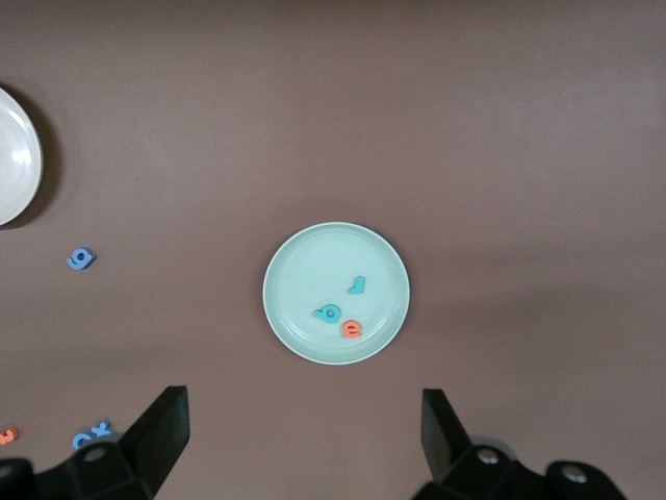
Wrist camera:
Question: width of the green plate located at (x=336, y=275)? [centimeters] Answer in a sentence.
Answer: The real width of the green plate located at (x=336, y=275) is roughly 19.7 cm.

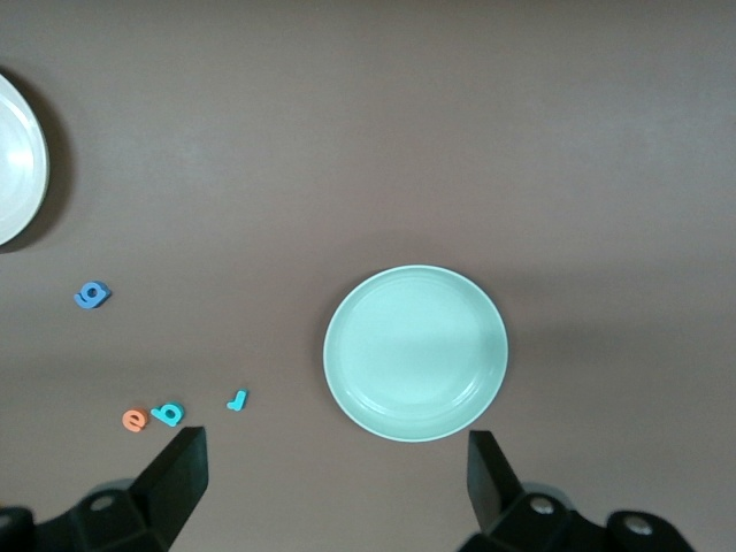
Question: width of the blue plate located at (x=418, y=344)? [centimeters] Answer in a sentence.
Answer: The real width of the blue plate located at (x=418, y=344) is roughly 19.8 cm.

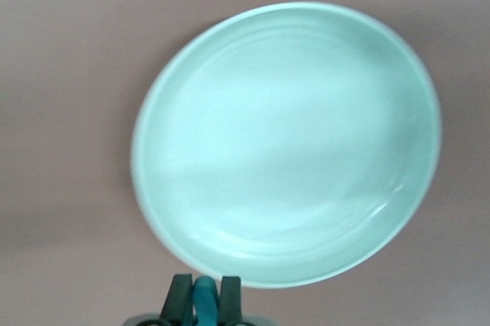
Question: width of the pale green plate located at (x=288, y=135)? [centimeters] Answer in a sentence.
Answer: The real width of the pale green plate located at (x=288, y=135) is roughly 19.8 cm.

